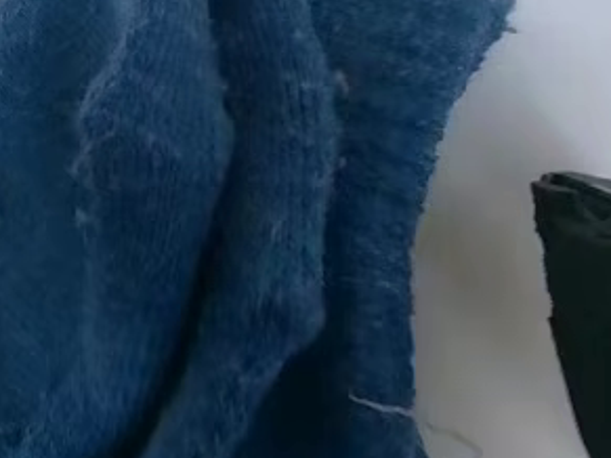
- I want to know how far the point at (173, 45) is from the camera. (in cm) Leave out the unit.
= 9.4
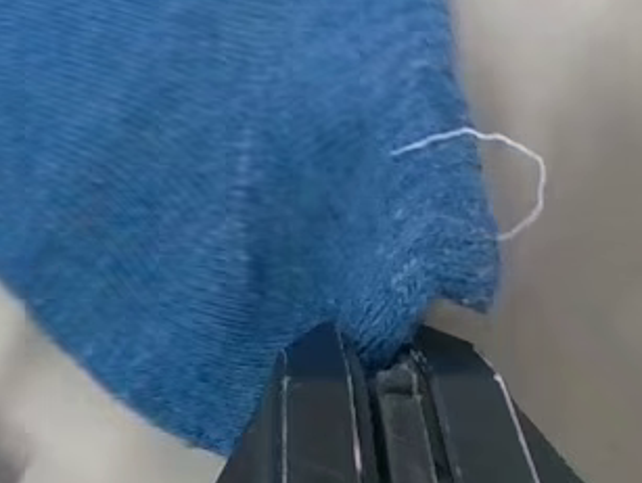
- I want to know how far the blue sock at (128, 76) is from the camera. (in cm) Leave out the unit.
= 12.2
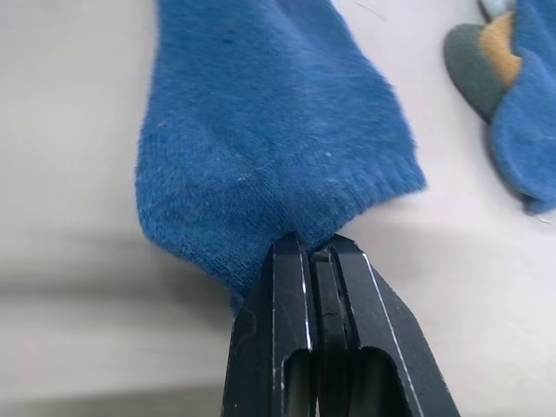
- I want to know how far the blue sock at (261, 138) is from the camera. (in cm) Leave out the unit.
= 10.1
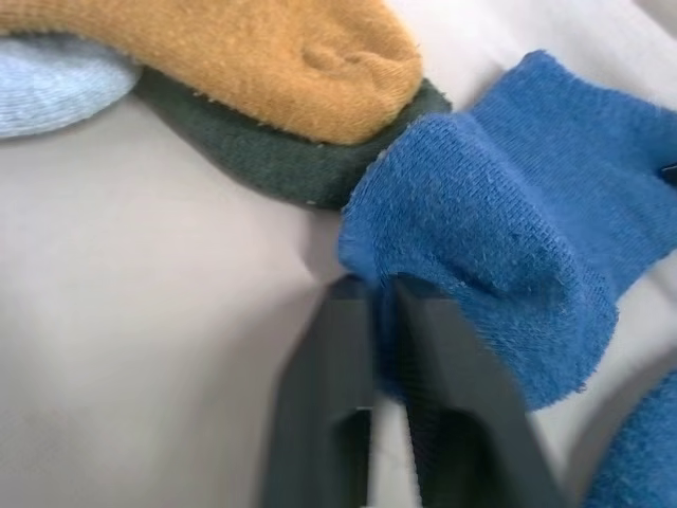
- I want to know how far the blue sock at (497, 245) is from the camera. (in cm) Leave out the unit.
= 9.6
